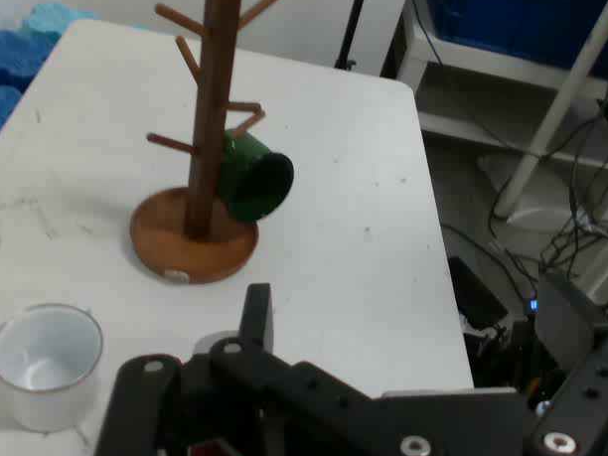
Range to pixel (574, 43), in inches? Around 65.9 inches.
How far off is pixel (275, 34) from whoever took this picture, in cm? I'd estimate 141.3 centimetres.
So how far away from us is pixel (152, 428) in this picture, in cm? 10.9 centimetres from the camera.
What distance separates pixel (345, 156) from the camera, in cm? Roughly 90.9 centimetres from the viewpoint.
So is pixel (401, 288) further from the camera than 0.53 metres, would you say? Yes
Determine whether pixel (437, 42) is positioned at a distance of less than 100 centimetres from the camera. No
